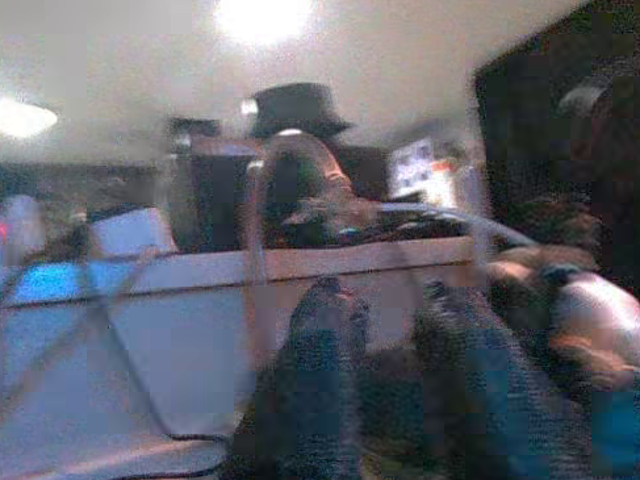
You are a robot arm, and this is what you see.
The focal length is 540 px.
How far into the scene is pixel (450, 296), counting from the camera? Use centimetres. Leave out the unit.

8.8

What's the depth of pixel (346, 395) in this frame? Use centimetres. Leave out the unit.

6.6

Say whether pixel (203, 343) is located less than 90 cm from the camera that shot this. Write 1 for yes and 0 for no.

1

